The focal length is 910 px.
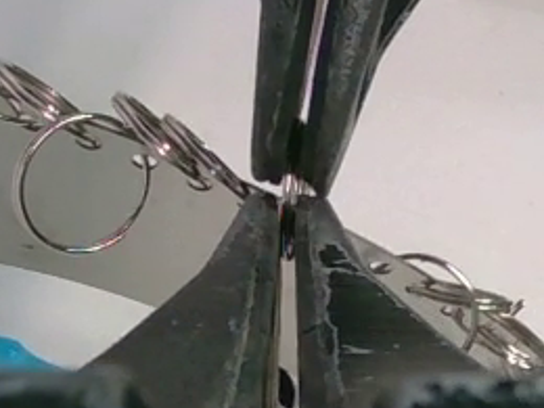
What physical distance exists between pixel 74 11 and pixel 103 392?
1.106ft

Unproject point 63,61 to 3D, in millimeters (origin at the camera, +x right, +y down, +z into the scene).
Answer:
(-78, -54, 338)

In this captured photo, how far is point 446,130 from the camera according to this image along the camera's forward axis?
1.108ft

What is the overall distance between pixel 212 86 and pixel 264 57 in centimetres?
20.8

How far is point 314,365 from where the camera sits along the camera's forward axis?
0.084m

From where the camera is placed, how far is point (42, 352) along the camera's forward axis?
0.904 feet

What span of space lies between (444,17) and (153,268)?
250 millimetres

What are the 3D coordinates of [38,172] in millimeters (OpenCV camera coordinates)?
(-40, -6, 155)

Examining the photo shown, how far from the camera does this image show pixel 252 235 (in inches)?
4.89

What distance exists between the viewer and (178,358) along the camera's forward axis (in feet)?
0.278

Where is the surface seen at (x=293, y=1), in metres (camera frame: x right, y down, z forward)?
(0.003, -0.029, 0.127)

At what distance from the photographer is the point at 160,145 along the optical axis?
0.155 m

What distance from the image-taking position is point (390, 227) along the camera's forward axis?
311 mm

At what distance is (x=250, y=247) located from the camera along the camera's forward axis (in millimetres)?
118

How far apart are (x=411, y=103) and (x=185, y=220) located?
20.4 cm

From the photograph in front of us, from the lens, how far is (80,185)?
155 millimetres
